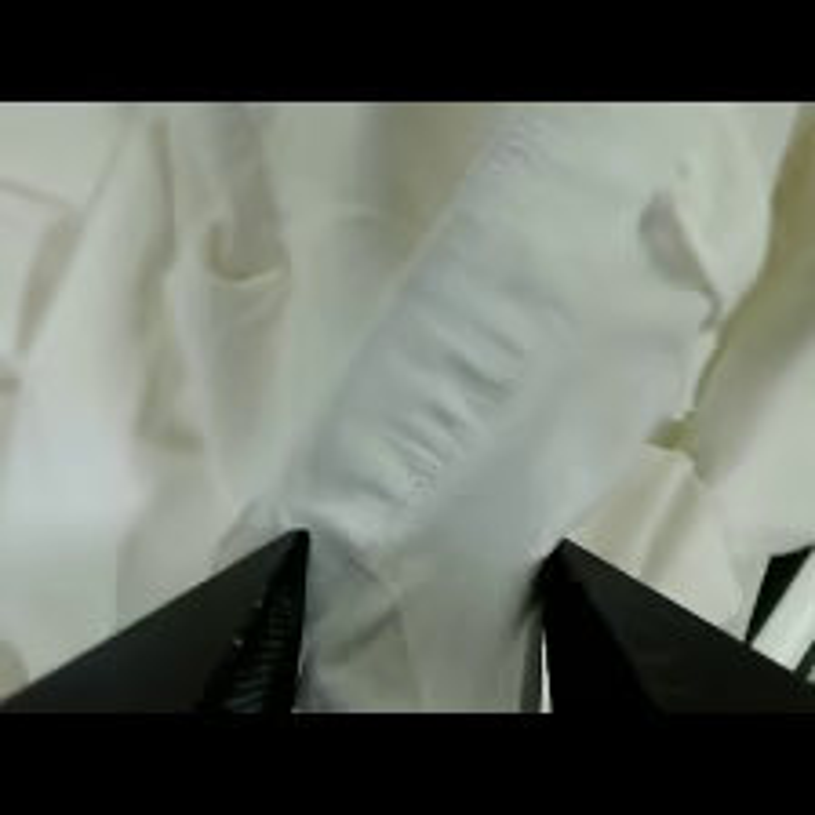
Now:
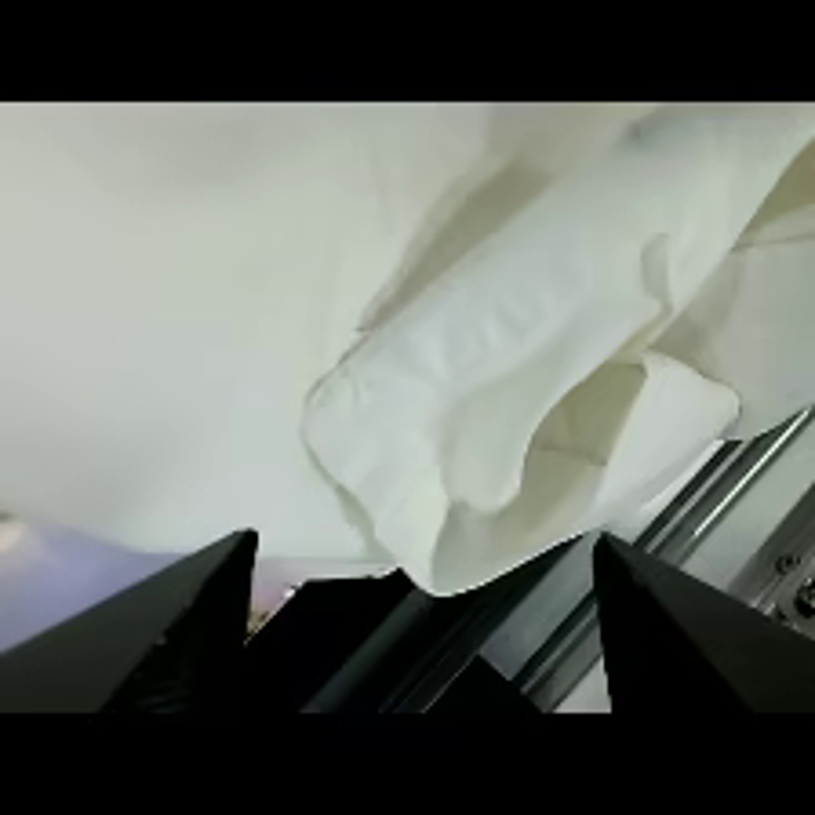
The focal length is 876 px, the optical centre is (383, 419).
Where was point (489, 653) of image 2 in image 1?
out of view
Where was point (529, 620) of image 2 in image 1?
out of view
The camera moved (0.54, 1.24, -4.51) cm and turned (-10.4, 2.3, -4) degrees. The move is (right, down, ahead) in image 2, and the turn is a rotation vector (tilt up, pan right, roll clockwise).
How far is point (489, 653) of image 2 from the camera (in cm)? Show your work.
Match in image 1: out of view, so can't triangulate
Depth ≈ 37.9 cm
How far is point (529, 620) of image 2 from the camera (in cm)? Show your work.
Match in image 1: out of view, so can't triangulate
Depth ≈ 38.5 cm
